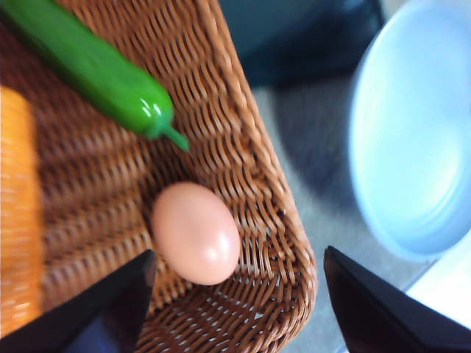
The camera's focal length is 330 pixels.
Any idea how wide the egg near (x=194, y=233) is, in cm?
It measures about 6.0 cm.
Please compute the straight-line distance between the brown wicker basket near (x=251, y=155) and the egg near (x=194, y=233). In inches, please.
Best guess: 2.2 in.
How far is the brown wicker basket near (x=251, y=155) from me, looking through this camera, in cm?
Approximately 19.3 cm.
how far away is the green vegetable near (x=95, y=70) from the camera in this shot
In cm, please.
I'd estimate 17.0 cm.
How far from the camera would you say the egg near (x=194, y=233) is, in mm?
The depth is 176 mm.
